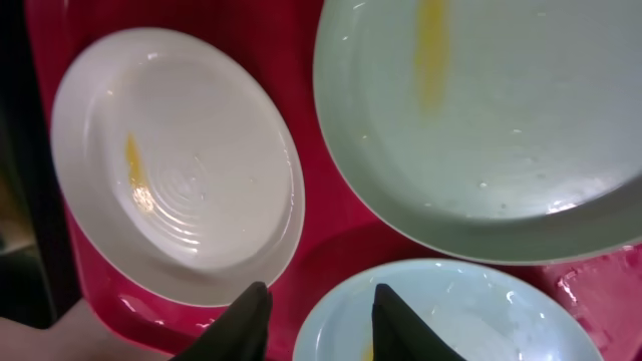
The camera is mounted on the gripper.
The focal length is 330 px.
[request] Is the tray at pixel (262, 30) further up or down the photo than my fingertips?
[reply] Up
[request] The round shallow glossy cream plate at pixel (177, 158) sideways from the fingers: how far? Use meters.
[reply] 0.102 meters left
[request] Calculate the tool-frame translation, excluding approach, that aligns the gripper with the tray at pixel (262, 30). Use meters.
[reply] 0.033 meters left / 0.072 meters up
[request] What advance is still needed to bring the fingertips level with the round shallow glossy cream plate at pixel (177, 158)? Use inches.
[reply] Roughly 5.7 inches
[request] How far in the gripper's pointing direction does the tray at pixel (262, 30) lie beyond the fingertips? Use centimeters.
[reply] Roughly 13.7 centimeters
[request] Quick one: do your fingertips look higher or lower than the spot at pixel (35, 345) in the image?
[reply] Higher
